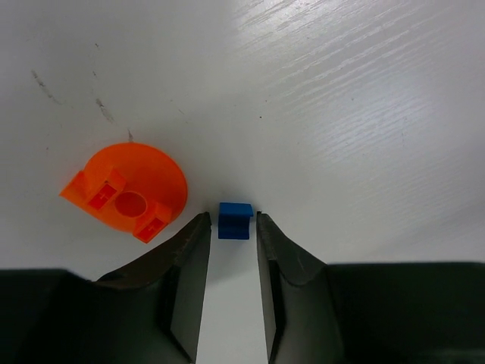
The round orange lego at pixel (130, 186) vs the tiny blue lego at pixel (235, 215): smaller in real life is the tiny blue lego.
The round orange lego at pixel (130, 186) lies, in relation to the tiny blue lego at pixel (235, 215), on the left side of it in the image.
